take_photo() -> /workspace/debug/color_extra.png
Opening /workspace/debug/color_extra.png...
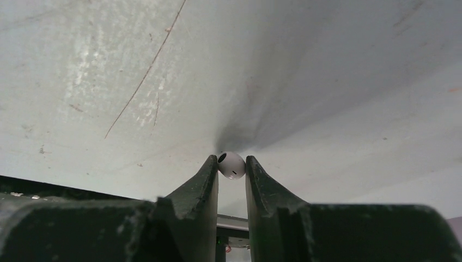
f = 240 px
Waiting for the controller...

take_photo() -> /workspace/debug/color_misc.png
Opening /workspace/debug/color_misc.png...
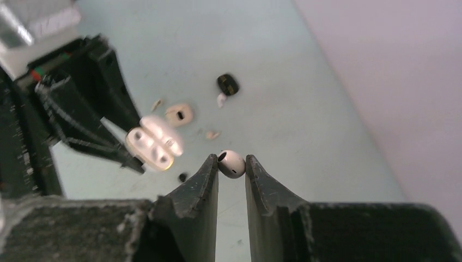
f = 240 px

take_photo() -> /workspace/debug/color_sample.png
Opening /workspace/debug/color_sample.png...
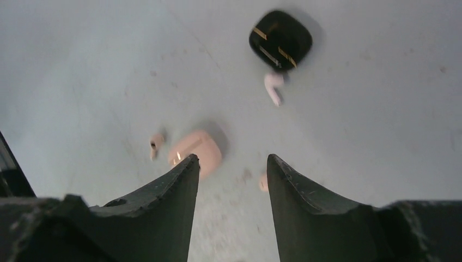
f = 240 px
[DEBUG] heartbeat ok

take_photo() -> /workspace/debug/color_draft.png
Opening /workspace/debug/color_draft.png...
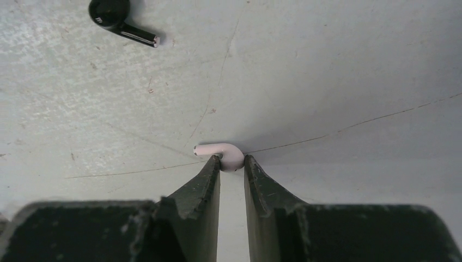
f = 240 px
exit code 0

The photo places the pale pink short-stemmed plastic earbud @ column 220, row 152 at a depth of 5.8 in.
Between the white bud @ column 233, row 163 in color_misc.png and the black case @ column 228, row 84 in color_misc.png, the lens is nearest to the white bud.
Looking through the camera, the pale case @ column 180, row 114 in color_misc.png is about 19.3 in away.
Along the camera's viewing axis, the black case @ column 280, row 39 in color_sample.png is 7.9 in out.
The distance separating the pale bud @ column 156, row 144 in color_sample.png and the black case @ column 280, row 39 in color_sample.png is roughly 6.3 in.
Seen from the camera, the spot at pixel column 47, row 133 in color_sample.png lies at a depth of 12.3 in.
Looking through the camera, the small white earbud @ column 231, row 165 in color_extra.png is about 5.7 in away.
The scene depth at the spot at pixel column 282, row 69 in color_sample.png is 8.3 in.
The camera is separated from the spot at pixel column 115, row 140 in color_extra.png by 5.5 in.
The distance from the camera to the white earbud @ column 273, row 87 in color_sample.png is 8.9 in.
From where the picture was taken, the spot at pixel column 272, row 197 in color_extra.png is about 3.2 in away.
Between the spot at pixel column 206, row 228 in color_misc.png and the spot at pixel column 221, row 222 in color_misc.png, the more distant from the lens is the spot at pixel column 221, row 222 in color_misc.png.
